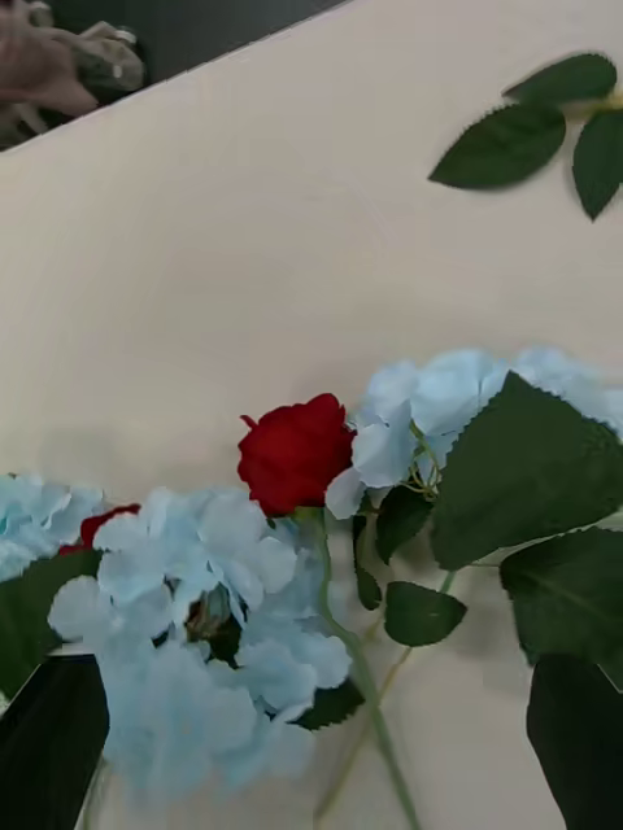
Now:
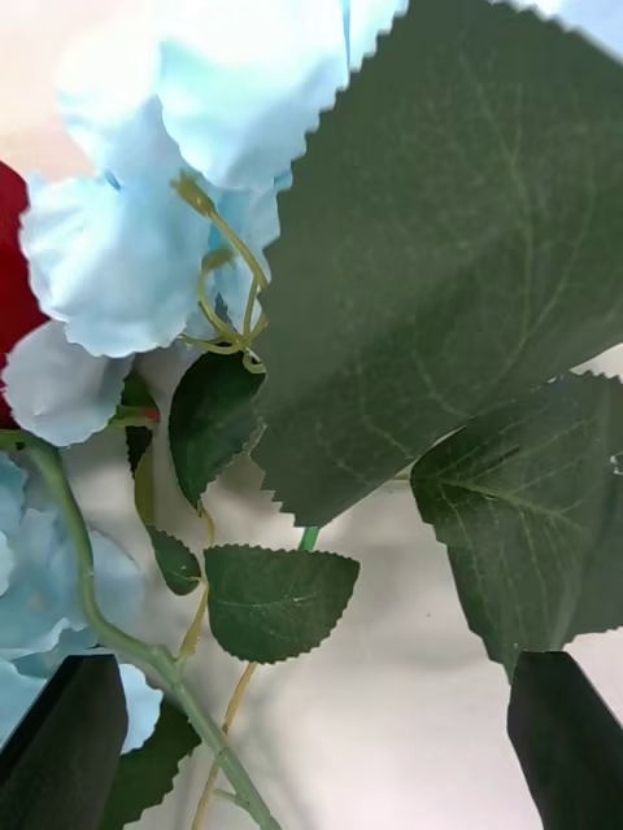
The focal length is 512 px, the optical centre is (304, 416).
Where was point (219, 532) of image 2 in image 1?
[396, 576]
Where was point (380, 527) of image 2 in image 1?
[487, 595]
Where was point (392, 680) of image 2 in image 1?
[484, 693]
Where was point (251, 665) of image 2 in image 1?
[399, 663]
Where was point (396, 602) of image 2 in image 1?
[491, 643]
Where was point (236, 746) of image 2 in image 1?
[382, 714]
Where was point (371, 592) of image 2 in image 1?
[477, 633]
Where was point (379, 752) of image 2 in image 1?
[471, 741]
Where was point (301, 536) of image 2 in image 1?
[440, 590]
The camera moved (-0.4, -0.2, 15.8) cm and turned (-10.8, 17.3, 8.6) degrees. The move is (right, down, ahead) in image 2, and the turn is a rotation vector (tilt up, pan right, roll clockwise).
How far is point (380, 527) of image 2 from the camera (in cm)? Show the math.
Same point in image 1: (487, 595)
Lens distortion: small
Corrected for the turn = (487, 595) rotated by (10.8, -17.3, -8.6) degrees = (336, 469)
Parallax in y = 469 − 527 = -58 px
Pixels from centre = 469 − 416 = 53 px
Depth = (focal length × move down − pixels from centre × move ahead) ÷ parallax = (512 × (-0.2) − 53 × 15.8) ÷ (-58) = (-102.4 − 837.4) ÷ (-58) = -939.8 ÷ (-58) = 16.2 cm
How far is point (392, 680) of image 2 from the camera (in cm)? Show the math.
Same point in image 1: (484, 693)
Lens distortion: small
Corrected for the turn = (484, 693) rotated by (10.8, -17.3, -8.6) degrees = (343, 551)
Parallax in y = 551 − 680 = -129 px
Pixels from centre = 551 − 416 = 135 px
Depth = (focal length × move down − pixels from centre × move ahead) ÷ parallax = (512 × (-0.2) − 135 × 15.8) ÷ (-129) = (-102.4 − 2133) ÷ (-129) = -2235.4 ÷ (-129) = 17.3 cm
